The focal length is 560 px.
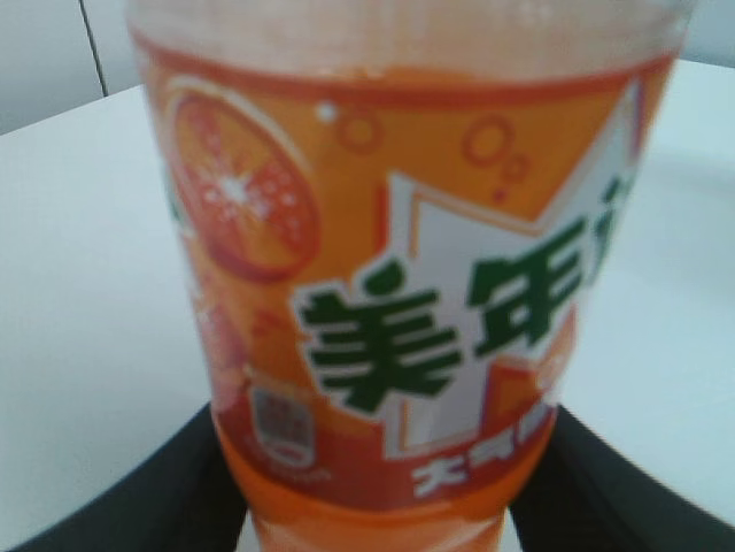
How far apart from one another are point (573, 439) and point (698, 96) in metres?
0.49

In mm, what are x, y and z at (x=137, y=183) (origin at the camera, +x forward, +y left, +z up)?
(352, 143, 46)

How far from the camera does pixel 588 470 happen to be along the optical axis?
0.273 feet

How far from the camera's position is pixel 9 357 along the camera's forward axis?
0.23 meters

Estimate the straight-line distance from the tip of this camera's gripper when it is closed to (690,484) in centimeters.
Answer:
13.3

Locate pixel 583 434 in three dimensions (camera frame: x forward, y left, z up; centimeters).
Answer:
(9.4, -3.6, -2.9)

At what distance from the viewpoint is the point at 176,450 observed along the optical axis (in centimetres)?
9.0

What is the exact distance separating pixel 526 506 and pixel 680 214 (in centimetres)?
28.5

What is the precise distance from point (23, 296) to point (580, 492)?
26.6cm

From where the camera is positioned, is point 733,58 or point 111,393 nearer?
point 111,393

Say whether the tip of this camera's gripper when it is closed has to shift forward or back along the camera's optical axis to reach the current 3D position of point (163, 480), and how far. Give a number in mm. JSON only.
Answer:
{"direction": "back", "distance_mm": 38}

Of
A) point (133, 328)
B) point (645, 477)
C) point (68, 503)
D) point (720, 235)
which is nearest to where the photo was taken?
point (645, 477)

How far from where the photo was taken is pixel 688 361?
0.781 ft

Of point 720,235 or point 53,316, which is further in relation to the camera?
point 720,235

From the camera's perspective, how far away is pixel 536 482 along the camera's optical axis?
97mm

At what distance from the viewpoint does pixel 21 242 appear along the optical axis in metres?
0.30

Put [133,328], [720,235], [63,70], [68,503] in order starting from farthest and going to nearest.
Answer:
[63,70] → [720,235] → [133,328] → [68,503]

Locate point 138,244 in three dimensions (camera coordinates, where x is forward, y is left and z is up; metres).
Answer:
(0.299, 0.121, 0.007)

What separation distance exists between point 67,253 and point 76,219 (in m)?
0.04

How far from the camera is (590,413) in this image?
0.21 metres

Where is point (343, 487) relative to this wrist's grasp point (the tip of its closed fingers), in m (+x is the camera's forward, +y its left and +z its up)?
(-0.046, 0.006, 0.005)

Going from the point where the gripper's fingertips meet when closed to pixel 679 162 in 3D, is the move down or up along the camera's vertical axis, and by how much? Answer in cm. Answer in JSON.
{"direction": "up", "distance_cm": 9.9}

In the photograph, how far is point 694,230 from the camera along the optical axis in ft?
1.04

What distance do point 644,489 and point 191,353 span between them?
19.4 cm

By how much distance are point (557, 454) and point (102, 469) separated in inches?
6.40

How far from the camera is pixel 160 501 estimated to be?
0.08m

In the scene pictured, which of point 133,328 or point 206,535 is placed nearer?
point 206,535
